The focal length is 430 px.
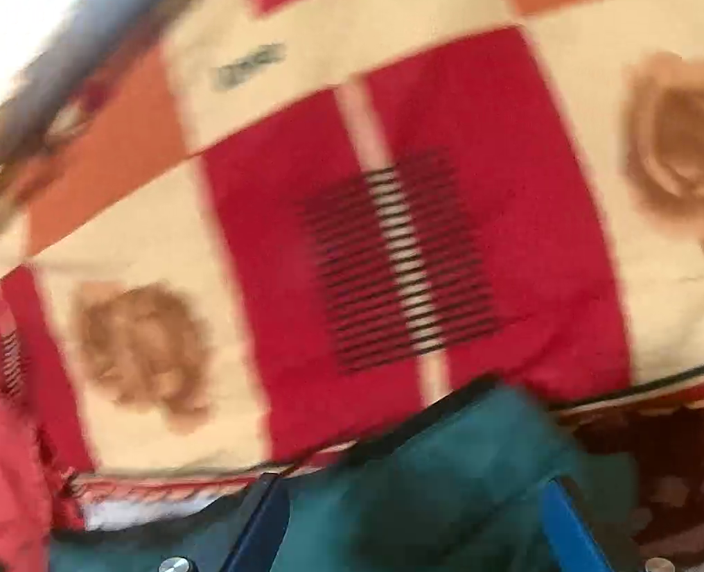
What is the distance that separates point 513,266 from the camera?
266 mm

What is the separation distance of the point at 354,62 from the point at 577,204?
18.4 centimetres

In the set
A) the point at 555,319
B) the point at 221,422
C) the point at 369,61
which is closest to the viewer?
the point at 555,319

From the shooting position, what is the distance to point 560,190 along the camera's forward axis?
0.25m

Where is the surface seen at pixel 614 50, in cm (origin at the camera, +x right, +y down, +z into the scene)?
(16.8, -17.5, 22.3)

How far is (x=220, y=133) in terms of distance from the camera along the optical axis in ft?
1.05

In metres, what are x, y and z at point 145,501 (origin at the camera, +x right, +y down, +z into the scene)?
(-0.246, 0.228, 0.402)

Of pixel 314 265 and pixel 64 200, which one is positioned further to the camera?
pixel 64 200

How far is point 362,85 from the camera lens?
0.942 feet

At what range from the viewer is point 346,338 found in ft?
1.00

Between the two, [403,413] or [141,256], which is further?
[141,256]

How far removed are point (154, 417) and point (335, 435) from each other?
7.95 inches

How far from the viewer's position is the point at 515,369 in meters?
0.26

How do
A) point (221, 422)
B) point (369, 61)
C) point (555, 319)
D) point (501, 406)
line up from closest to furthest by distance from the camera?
point (501, 406) < point (555, 319) < point (369, 61) < point (221, 422)

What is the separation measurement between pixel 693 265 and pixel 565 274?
90 mm

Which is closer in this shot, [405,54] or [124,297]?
[405,54]

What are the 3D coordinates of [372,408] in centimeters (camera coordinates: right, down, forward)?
(1.4, 8.7, 29.7)

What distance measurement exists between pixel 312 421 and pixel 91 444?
31.8 cm

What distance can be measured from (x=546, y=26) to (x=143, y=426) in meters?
0.50

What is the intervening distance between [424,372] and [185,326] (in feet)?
0.69

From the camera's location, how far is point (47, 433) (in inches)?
17.49

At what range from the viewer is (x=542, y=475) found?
0.593 ft

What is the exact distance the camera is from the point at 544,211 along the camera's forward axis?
25.7 centimetres
